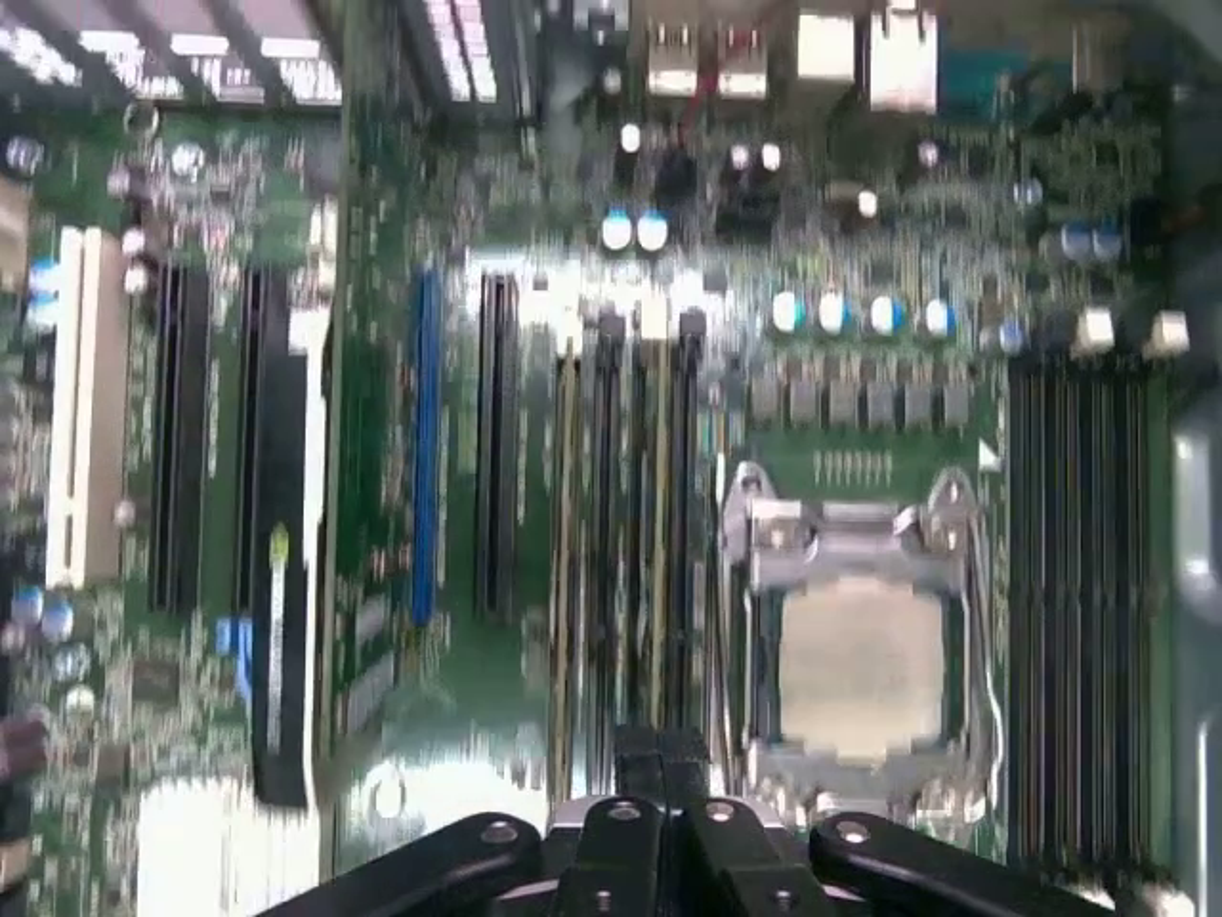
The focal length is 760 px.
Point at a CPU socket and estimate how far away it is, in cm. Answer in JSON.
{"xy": [854, 602], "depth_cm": 19.6}
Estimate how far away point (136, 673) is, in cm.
19.3
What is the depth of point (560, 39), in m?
0.191
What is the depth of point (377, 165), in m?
0.147
